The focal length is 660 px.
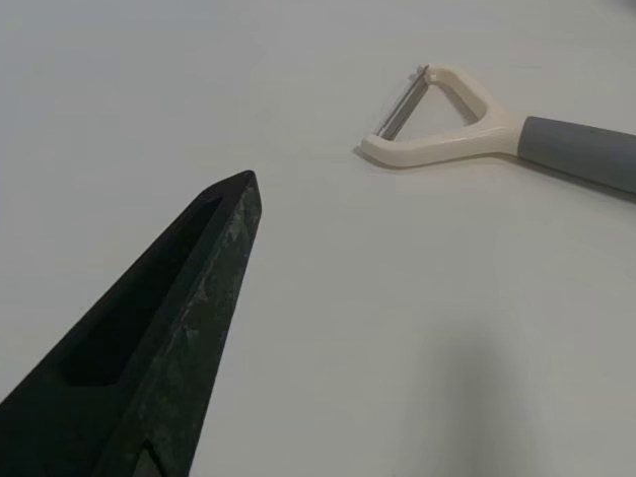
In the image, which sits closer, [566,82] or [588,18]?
[566,82]

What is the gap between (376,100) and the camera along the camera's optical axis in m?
0.28

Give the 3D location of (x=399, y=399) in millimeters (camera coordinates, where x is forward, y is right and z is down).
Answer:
(189, 24, 46)

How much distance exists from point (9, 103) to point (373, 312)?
0.617ft

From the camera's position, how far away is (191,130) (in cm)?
27.9

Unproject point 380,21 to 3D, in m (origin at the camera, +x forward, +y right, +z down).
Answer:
(0.329, 0.032, -0.111)

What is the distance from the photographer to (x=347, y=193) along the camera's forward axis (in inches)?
9.74

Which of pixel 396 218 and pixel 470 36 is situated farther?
pixel 470 36

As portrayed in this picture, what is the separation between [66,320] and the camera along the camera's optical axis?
219mm

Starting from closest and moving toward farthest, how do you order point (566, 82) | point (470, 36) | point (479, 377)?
1. point (479, 377)
2. point (566, 82)
3. point (470, 36)

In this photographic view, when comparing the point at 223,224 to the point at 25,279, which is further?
the point at 25,279

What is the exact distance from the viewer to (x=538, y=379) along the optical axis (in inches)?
7.40

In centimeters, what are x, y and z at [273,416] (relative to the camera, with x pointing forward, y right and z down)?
(19.0, -1.1, 4.9)

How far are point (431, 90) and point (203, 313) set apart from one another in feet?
0.70

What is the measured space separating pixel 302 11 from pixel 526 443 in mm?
246

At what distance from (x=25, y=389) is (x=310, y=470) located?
11.1 centimetres

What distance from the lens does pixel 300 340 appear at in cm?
20.6

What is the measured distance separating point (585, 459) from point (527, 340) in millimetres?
40

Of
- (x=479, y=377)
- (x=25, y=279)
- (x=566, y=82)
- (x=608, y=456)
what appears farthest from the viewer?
(x=566, y=82)

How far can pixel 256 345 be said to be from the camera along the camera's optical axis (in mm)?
206

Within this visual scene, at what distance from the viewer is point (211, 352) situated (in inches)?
4.00

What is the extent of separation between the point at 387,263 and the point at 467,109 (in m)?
0.09

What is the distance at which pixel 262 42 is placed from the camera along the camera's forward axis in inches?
12.61
